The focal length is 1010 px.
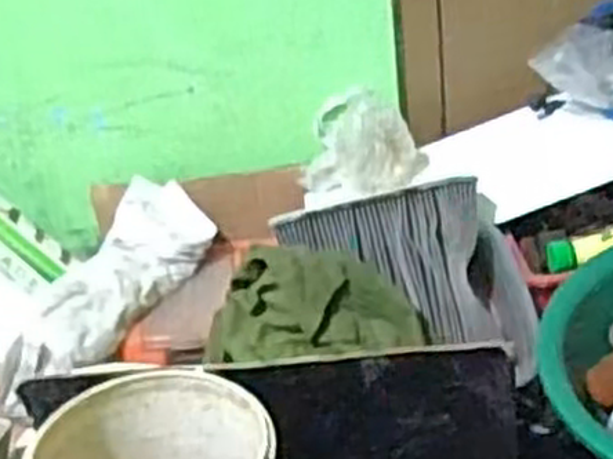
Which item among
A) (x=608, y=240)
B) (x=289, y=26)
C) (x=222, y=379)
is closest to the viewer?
(x=222, y=379)

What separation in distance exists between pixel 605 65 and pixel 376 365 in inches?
15.53

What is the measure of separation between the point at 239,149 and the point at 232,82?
77 millimetres

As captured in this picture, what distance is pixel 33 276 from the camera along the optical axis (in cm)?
108.2

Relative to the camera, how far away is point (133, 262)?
3.598ft

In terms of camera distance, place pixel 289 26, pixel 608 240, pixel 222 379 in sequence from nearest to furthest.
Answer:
pixel 222 379 → pixel 608 240 → pixel 289 26

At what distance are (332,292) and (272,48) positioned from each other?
31.3cm

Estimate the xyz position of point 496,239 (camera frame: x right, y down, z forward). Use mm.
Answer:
(189, 10, 995)

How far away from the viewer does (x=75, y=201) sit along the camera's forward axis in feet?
3.884

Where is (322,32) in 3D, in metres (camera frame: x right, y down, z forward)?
(0.019, -0.206, 1.089)

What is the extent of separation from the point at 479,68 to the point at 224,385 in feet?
1.722

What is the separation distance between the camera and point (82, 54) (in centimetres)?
111.2

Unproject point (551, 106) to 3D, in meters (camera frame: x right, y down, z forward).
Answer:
(0.262, -0.131, 1.073)

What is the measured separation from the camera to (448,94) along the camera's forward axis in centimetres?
115.5

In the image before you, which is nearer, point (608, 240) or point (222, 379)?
point (222, 379)

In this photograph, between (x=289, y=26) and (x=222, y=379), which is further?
(x=289, y=26)

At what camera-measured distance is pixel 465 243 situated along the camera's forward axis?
0.968 metres

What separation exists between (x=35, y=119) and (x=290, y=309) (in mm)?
398

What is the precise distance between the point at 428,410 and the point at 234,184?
0.402 metres

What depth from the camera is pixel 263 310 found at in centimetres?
95.0

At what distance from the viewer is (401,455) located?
0.894m

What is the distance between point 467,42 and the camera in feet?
3.715
